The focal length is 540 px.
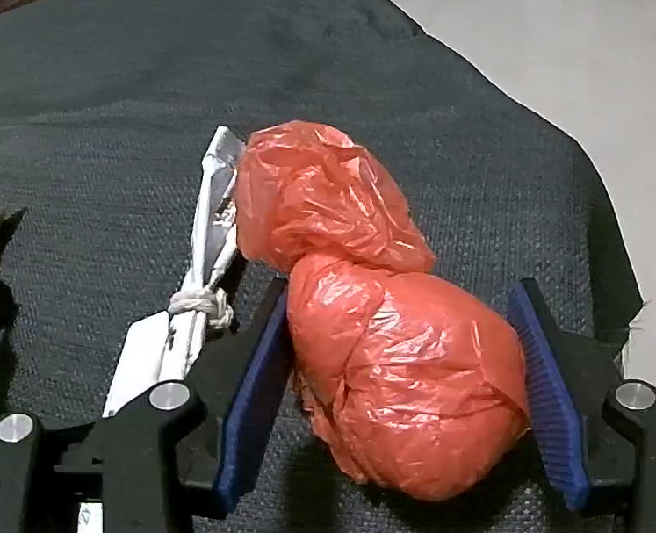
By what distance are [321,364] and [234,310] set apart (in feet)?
0.216

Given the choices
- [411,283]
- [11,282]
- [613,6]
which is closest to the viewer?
[411,283]

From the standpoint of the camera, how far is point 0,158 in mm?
258

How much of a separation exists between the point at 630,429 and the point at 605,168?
92.8 cm

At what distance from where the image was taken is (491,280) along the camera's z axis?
0.148 metres

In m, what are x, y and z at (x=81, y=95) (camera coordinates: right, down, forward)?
(-0.154, -0.096, 0.295)

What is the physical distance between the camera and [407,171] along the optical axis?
0.181 m

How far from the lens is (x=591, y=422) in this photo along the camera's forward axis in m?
0.072

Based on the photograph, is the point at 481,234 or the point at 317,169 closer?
the point at 317,169

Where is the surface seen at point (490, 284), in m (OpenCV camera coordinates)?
(0.045, 0.006, 0.147)

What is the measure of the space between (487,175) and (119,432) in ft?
0.456

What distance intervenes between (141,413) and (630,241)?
850 millimetres

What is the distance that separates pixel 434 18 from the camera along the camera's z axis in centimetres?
125.6

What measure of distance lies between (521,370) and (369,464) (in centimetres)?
3.4

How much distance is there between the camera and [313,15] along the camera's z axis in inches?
12.03

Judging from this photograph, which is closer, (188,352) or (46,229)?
(188,352)

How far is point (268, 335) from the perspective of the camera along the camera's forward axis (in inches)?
4.01

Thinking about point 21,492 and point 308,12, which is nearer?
point 21,492

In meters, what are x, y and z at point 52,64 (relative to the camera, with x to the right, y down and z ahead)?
(-0.207, -0.134, 0.340)

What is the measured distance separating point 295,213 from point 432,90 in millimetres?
132

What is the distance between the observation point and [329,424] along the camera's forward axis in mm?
109

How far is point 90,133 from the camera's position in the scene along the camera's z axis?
247 millimetres

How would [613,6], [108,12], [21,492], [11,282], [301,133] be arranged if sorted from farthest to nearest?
[613,6]
[108,12]
[11,282]
[301,133]
[21,492]
